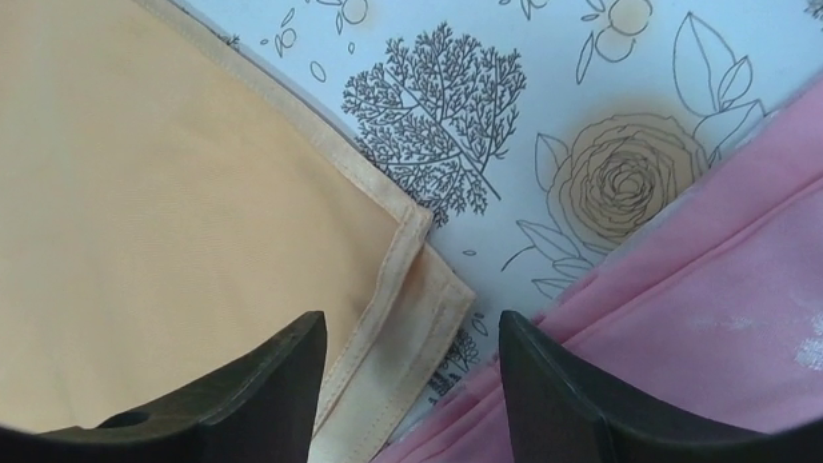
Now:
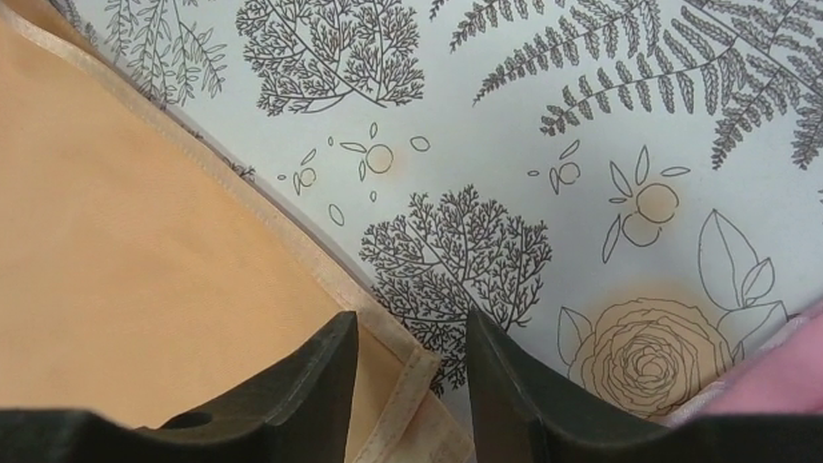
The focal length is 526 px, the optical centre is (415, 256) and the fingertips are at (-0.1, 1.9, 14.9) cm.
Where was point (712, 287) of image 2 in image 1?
[688, 94]
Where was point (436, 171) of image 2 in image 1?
[410, 13]
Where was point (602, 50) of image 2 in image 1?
out of view
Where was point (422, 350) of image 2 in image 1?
[416, 207]
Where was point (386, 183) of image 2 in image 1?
[362, 33]
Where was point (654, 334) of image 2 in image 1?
[630, 150]
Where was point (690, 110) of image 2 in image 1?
out of view
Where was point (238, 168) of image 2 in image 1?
[223, 39]
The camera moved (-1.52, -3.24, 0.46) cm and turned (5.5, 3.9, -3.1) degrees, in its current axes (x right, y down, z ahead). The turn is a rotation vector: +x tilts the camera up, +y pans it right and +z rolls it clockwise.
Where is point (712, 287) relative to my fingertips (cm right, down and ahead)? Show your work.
In image 1: (688, 94)
Lens distortion: small
With the camera's turn undone = (688, 94) rotated by (-5.5, -3.9, 3.1) degrees = (645, 165)
Disparity in y = 165 - 287 = -122 px
Pixels from centre = 165 - 256 = -91 px
Depth = (focal length × move down - pixels from centre × move ahead) / disparity = (526 × (-3.24) - (-91) × 0.46) / (-122) = (-1704.24 - (-41.86)) / (-122) = -1662.38 / (-122) = 13.6 cm
Right of the camera = (x - centre x) × depth / focal length = (712 - 415) × 13.6 / 526 = 7.7 cm
Down from the camera = (y - centre y) × depth / focal length = (287 - 256) × 13.6 / 526 = 0.8 cm
Offset = (right, down, depth) - fingertips = (7.7, 0.8, 13.6) - (-0.1, 1.9, 14.9) = (7.8, -1.1, -1.3) cm
Between the fingers? no
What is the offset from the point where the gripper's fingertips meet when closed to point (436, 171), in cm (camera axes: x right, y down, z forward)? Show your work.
In image 1: (410, 13)
Lens distortion: small
With the camera's turn undone = (410, 13) rotated by (-5.5, -3.9, 3.1) degrees = (386, 71)
Disparity in y = 71 - 171 = -100 px
Pixels from centre = 71 - 256 = -185 px
Depth = (focal length × move down - pixels from centre × move ahead) / disparity = (526 × (-3.24) - (-185) × 0.46) / (-100) = (-1704.24 - (-85.1)) / (-100) = -1619.14 / (-100) = 16.2 cm
Right of the camera = (x - centre x) × depth / focal length = (436 - 415) × 16.2 / 526 = 0.6 cm
Down from the camera = (y - centre y) × depth / focal length = (171 - 256) × 16.2 / 526 = -2.6 cm
Offset = (right, down, depth) - fingertips = (0.6, -2.6, 16.2) - (-0.1, 1.9, 14.9) = (0.7, -4.5, 1.3) cm
Between the fingers? no
